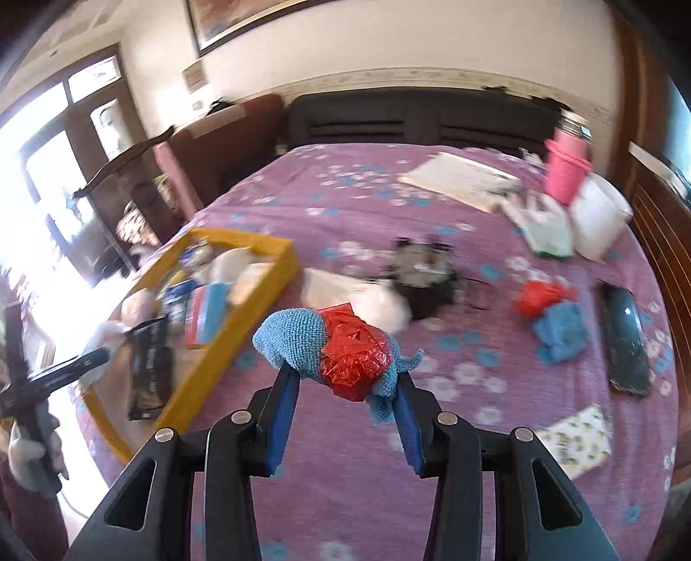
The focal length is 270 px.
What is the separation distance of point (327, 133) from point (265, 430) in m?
1.697

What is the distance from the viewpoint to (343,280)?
0.290m

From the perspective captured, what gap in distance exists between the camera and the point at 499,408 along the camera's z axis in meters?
0.183

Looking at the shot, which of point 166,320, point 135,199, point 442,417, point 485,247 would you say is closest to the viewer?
point 442,417

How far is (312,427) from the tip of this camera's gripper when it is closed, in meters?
0.108

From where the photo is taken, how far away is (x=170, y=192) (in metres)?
1.224

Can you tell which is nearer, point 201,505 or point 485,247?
point 201,505

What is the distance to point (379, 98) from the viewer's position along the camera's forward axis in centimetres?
118.7

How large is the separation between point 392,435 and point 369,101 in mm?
1617

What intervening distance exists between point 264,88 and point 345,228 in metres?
1.970

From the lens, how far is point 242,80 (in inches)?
58.18

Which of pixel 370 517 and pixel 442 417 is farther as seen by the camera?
pixel 370 517

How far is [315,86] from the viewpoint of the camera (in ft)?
4.565

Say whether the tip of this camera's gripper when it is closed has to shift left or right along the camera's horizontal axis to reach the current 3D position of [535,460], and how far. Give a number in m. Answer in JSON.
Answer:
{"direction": "right", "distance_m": 0.056}

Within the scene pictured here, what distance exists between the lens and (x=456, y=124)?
108.3 cm

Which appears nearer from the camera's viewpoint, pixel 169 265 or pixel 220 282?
pixel 220 282

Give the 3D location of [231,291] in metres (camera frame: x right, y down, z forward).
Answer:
(-0.134, -0.008, 0.304)

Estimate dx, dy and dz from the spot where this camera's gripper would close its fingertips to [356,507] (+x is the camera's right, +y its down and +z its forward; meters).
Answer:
(0.010, 0.122, 0.024)

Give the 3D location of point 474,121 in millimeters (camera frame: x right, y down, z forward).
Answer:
(699, -925, 1031)

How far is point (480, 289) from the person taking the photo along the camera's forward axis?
0.878 ft

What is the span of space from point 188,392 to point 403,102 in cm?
157.4

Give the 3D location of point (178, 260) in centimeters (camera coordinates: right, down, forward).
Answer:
(-27.5, -6.4, 38.5)

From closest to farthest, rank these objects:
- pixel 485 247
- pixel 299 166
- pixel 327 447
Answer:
pixel 327 447 → pixel 485 247 → pixel 299 166

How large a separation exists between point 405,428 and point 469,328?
19.0 centimetres

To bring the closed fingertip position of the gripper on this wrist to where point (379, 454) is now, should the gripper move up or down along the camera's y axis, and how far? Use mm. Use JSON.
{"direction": "down", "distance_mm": 86}

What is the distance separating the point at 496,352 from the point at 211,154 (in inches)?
60.92

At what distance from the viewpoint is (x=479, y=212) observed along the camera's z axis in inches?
14.24
